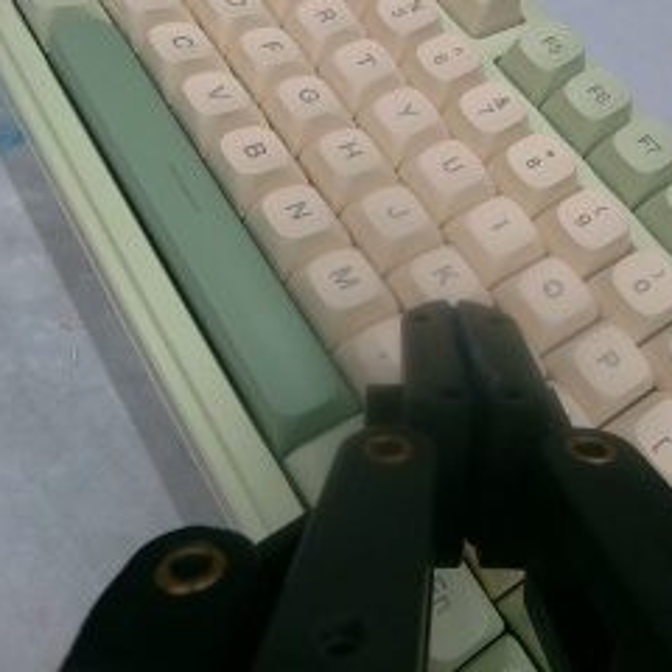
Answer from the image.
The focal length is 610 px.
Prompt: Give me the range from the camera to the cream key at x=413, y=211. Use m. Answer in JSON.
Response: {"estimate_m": 0.13}

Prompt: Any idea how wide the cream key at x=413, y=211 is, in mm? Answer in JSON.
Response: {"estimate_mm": 16}

